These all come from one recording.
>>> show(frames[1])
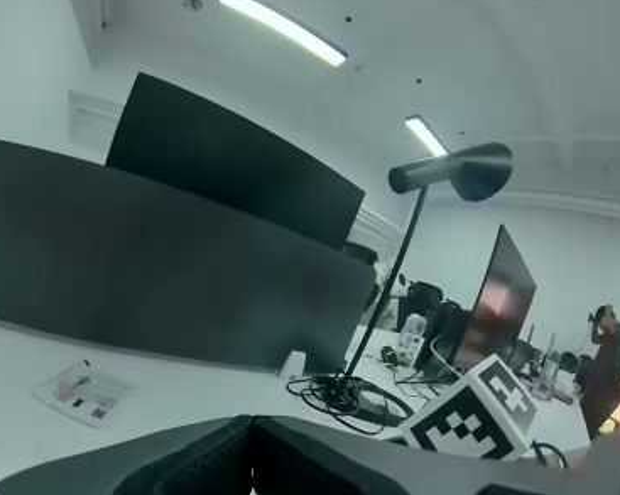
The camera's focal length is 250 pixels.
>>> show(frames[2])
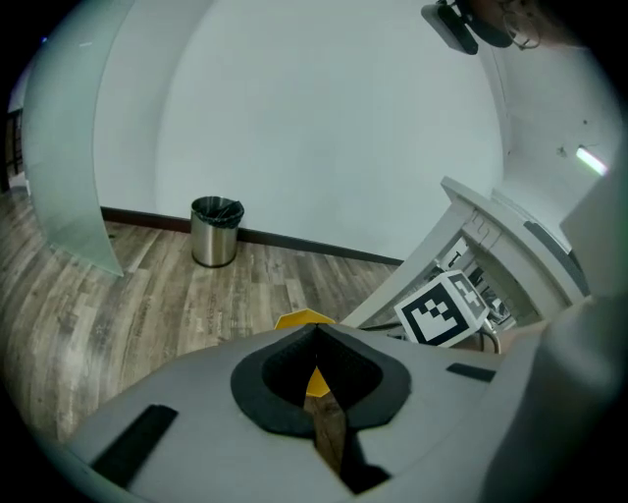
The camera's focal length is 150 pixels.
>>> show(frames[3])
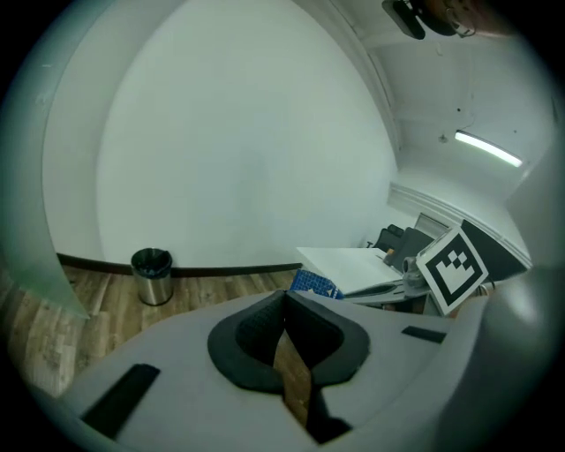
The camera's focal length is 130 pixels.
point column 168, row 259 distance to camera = 25.7 inches
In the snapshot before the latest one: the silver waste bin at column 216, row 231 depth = 22.5 inches
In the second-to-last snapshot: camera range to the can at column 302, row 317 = 16.7 inches
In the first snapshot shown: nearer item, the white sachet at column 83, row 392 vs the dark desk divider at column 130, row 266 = The white sachet
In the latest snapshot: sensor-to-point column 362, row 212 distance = 83.5 inches
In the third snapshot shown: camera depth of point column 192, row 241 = 32.1 inches
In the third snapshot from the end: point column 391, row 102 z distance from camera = 128.6 inches
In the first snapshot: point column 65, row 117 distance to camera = 73.0 inches
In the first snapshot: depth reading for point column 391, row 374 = 27.3 inches
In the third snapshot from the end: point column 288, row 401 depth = 14.0 inches
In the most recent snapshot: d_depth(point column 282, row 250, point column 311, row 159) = 11.9 inches
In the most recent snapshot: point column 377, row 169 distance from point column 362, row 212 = 31.0 inches
